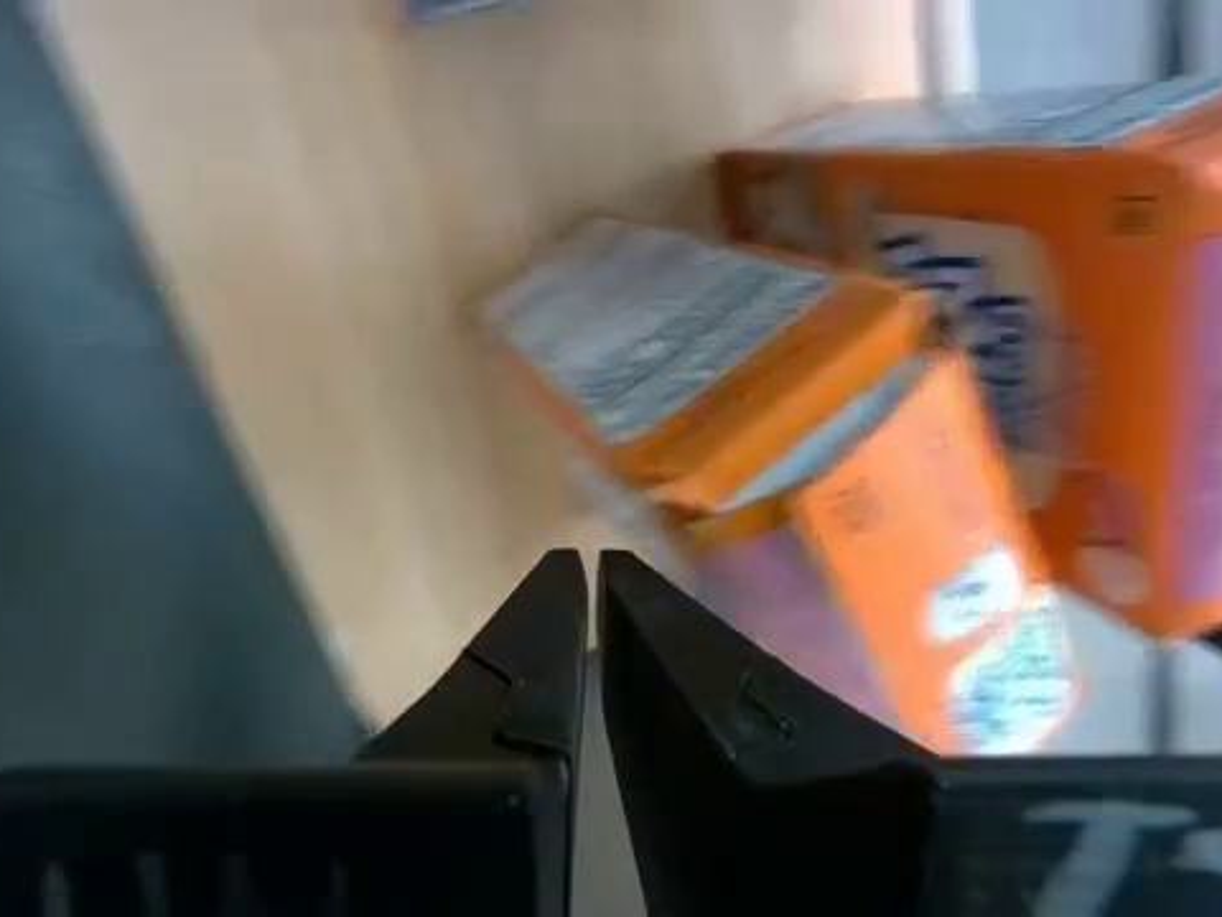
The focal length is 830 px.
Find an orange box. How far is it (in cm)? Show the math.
Pixel: (749, 383)
Edge pixels: (691, 570), (969, 377)
Size in pixels = sqrt((969 - 691)**2 + (570 - 377)**2) = 338 px
Actual size ~ 4.0 cm
Distance from the camera = focal length * actual size / size in pixels = 830 * 4.0 / 338 = 9.8 cm
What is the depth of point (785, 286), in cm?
11.6
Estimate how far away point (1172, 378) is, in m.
0.107
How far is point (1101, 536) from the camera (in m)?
0.127
